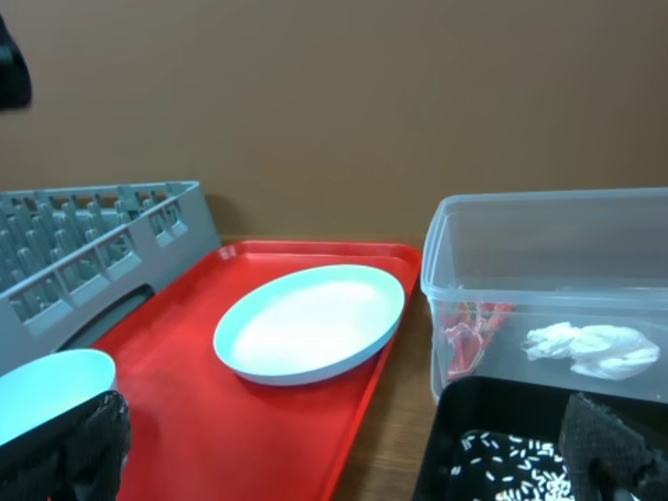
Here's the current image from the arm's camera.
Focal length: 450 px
Q: How distant is the pale blue plate at [313, 322] from the gripper fingertips? Tell me briefly.
A: Around 36.7 centimetres to the pale blue plate at [313, 322].
